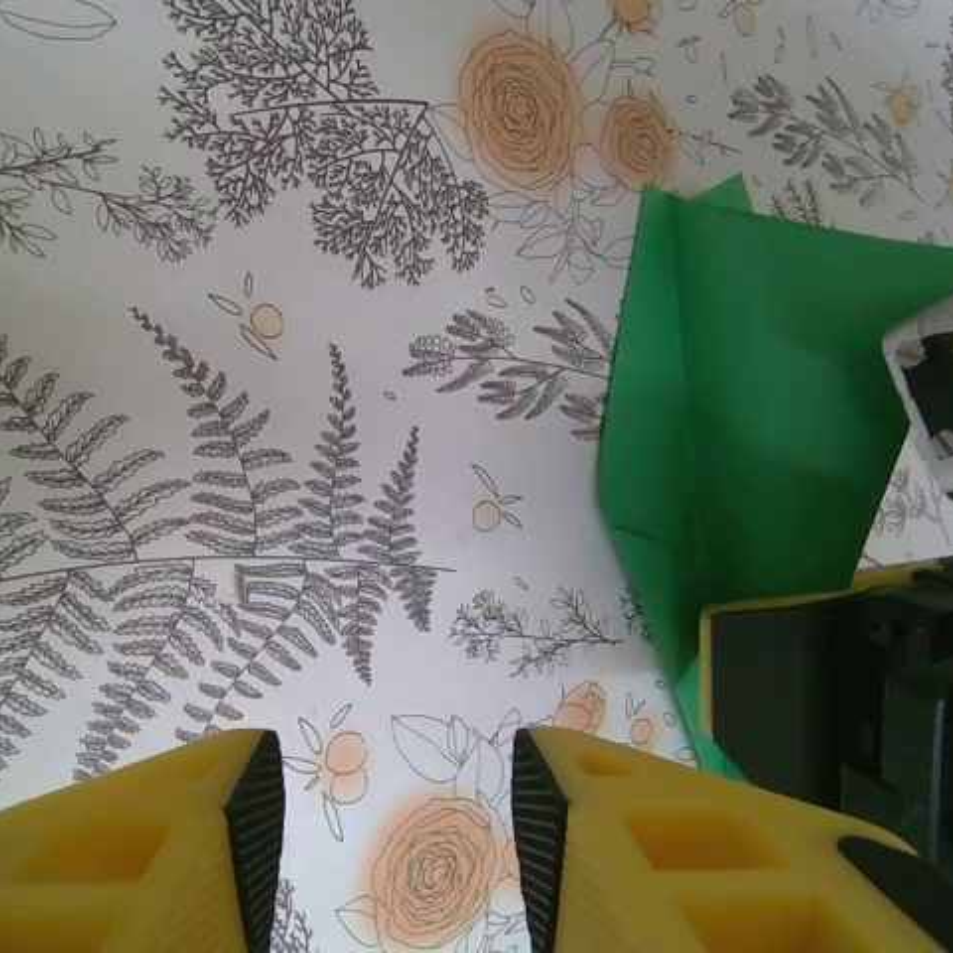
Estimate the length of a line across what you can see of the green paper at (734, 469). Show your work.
True span ≈ 13.1 cm
Edges: (671, 678), (808, 226)
Span in the image = sqrt((808 - 671)^2 + (678 - 226)^2) = 472 px
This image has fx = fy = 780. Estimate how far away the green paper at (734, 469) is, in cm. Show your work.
Distance = focal length * true span / span in the image = 780 * 13.1 / 472 = 21.6 cm
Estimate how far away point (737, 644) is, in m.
0.191
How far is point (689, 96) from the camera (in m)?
0.228
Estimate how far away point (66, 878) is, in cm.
6.8
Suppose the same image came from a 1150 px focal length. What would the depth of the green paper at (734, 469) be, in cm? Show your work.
Distance = focal length * true span / span in the image = 1150 * 13.1 / 472 = 31.9 cm
